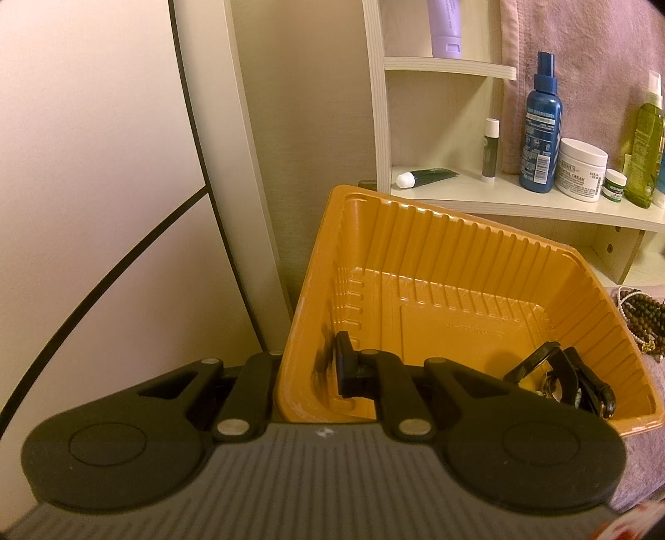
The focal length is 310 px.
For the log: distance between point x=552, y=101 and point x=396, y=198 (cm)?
About 20.0 cm, straight-line.
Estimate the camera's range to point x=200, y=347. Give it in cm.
Around 34.6 cm.
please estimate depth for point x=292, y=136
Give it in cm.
Somewhere near 35.7 cm.
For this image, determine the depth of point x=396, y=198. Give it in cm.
It's about 25.0 cm away.
